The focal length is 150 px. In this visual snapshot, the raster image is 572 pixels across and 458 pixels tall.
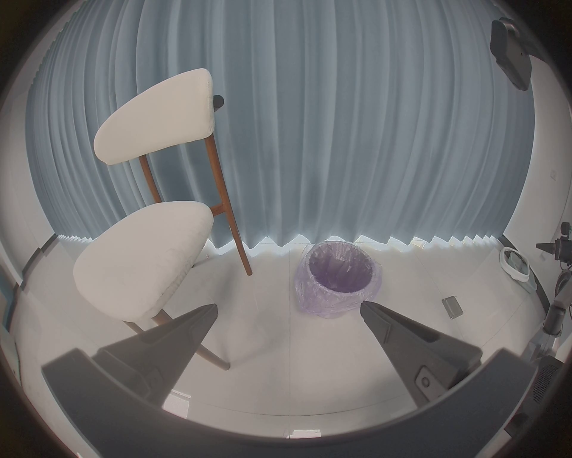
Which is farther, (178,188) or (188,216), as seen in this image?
(178,188)

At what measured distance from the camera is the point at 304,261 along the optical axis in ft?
1.60

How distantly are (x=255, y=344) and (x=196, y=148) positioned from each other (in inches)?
31.22

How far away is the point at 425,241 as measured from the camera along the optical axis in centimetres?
86.2

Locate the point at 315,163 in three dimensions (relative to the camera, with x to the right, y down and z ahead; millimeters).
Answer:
(122, -277, 610)

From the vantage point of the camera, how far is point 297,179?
0.69m

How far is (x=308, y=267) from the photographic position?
46.3 cm

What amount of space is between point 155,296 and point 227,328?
0.46m

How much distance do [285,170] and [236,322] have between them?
643 millimetres

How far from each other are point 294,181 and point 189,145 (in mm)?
475

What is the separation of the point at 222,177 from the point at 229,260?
51.4 cm

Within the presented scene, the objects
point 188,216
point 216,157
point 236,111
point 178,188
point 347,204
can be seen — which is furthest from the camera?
point 347,204

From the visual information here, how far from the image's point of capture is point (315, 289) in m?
0.41

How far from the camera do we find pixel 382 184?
690 mm

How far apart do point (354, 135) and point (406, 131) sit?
249 millimetres

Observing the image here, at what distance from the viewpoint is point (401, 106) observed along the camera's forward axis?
0.46 meters

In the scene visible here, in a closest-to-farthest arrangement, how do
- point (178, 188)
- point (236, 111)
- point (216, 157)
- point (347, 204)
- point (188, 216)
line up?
point (188, 216)
point (216, 157)
point (236, 111)
point (178, 188)
point (347, 204)

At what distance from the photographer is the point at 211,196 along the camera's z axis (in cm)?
68.1

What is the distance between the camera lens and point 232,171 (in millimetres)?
575

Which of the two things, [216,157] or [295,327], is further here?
[295,327]

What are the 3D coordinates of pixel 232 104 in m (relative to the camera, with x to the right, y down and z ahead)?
(-0.190, -0.444, 0.437)

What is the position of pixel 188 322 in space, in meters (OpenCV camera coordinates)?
(-0.048, 0.046, 0.062)

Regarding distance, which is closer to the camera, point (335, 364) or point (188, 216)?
point (188, 216)
